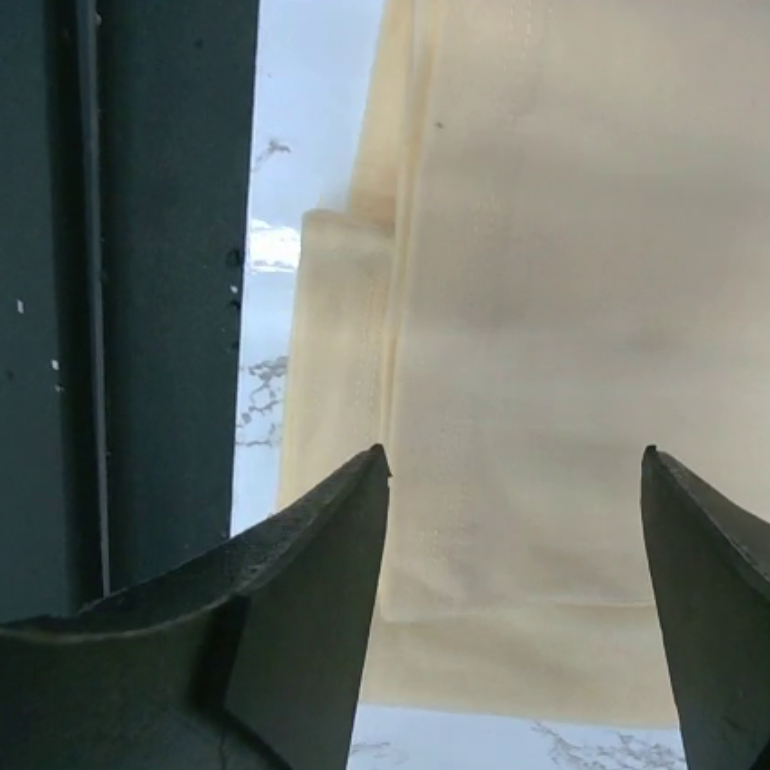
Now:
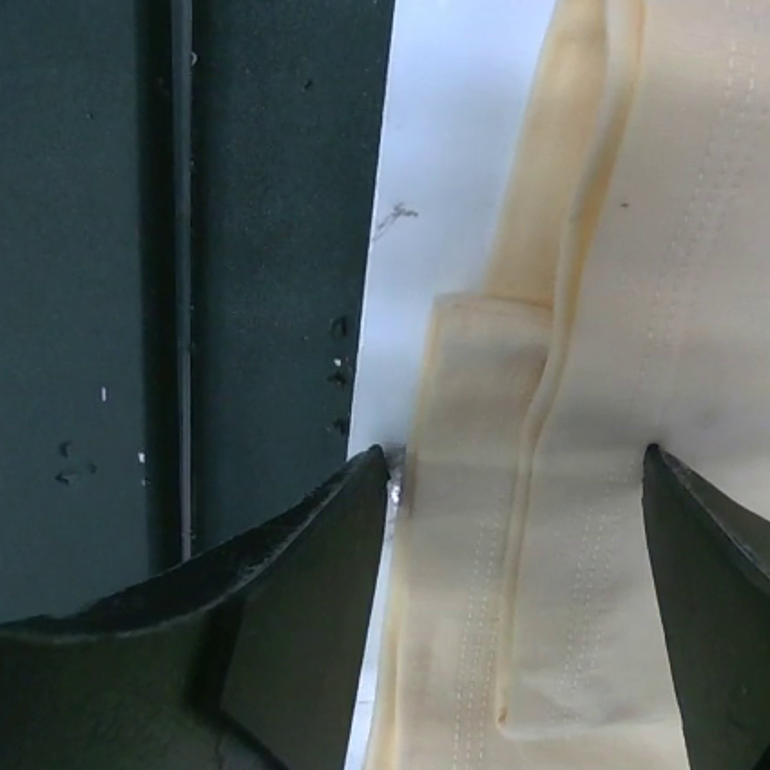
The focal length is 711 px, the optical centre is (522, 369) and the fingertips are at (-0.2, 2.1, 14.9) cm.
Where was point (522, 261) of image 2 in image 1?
[379, 189]
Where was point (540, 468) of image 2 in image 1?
[405, 374]
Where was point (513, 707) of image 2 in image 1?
[391, 592]
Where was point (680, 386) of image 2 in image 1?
[506, 291]
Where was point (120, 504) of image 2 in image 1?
[36, 408]
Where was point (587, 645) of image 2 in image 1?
[453, 533]
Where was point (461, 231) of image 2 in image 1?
[327, 163]
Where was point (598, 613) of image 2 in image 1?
[461, 503]
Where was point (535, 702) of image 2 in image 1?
[410, 586]
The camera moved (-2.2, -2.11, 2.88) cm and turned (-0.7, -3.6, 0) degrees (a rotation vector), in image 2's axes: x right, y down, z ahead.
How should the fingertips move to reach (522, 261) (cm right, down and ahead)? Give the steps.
Same point in image 1: (379, 189)
Lens distortion: small
Corrected for the turn = (379, 189) rotated by (0.7, 3.6, 0) degrees = (425, 182)
Parallax in x = 425 - 522 = -97 px
Pixels from centre = 425 - 522 = -97 px
Depth = (focal length · move right - pixels from centre · move ahead) / parallax = (711 · (-2.2) - (-97) · 2.88) / (-97) = (-1564.2 - (-279.36)) / (-97) = -1284.84 / (-97) = 13.2 cm
Right of the camera = (x - centre x) · depth / focal length = (522 - 522) · 13.2 / 711 = 0.0 cm
Down from the camera = (y - centre y) · depth / focal length = (261 - 369) · 13.2 / 711 = -2.0 cm
Offset = (right, down, depth) - fingertips = (0.0, -2.0, 13.2) - (-0.2, 2.1, 14.9) = (0.2, -4.1, -1.7) cm
Is that point where the fingertips would close? no
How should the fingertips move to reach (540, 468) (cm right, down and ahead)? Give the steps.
Same point in image 1: (405, 374)
Lens distortion: small
Corrected for the turn = (405, 374) rotated by (0.7, 3.6, 0) degrees = (450, 365)
Parallax in y = 365 - 468 = -103 px
Pixels from centre = 365 - 369 = -4 px
Depth = (focal length · move down - pixels from centre · move ahead) / parallax = (711 · (-2.11) - (-4) · 2.88) / (-103) = (-1500.21 - (-11.52)) / (-103) = -1488.69 / (-103) = 14.5 cm
Right of the camera = (x - centre x) · depth / focal length = (540 - 522) · 14.5 / 711 = 0.4 cm
Down from the camera = (y - centre y) · depth / focal length = (468 - 369) · 14.5 / 711 = 2.0 cm
Offset = (right, down, depth) - fingertips = (0.4, 2.0, 14.5) - (-0.2, 2.1, 14.9) = (0.6, -0.1, -0.4) cm
Is that point where the fingertips would close? yes
